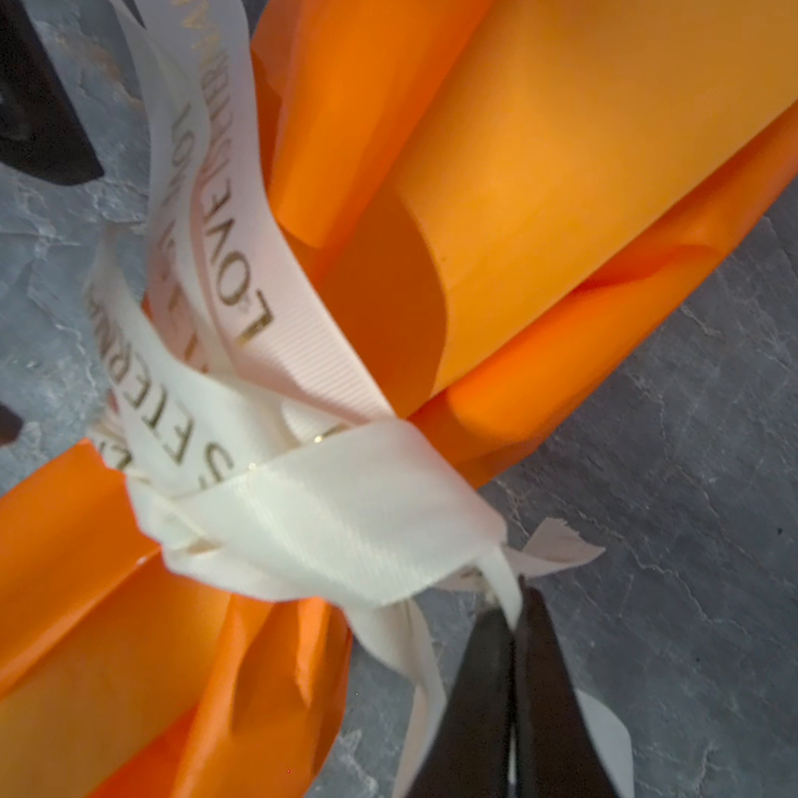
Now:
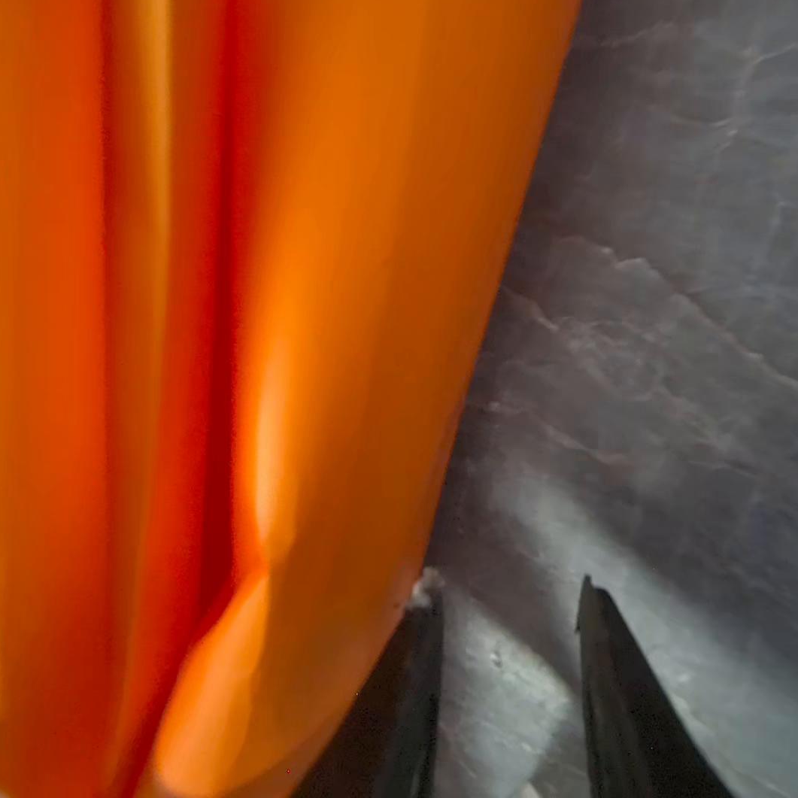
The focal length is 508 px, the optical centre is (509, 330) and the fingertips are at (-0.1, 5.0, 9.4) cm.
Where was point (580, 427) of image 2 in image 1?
[697, 304]
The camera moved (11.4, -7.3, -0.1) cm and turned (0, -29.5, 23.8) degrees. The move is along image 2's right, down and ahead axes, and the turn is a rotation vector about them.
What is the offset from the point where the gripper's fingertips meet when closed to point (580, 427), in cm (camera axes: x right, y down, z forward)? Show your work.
Match in image 1: (697, 304)
Lens distortion: small
Corrected for the turn = (697, 304) rotated by (0, 29.5, -23.8) degrees = (1053, 118)
Shift in x = 1053 - 580 = 473 px
Pixels from centre = 1053 - 509 = 544 px
Depth = (focal length * move right - pixels from centre * move ahead) / shift = (508 * 11.4 - 544 * (-0.1)) / 473 = (5791.2 - (-54.4)) / 473 = 5845.6 / 473 = 12.4 cm
Right of the camera: about 1.7 cm
Down from the camera: about 2.2 cm
Offset = (right, down, depth) - fingertips = (1.7, 2.2, 12.4) - (-0.1, 5.0, 9.4) = (1.8, -2.8, 3.0) cm
Between the fingers? no
